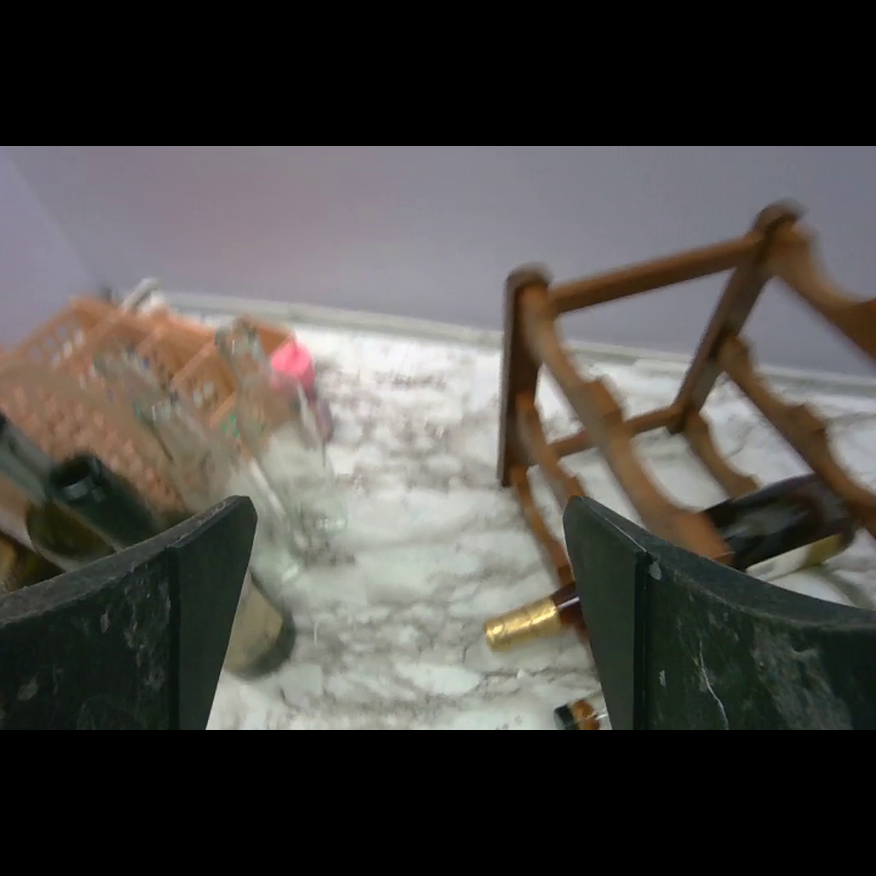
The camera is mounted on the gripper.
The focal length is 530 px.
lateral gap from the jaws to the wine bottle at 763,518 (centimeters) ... right: 28.4
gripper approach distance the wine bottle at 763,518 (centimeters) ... 15.0
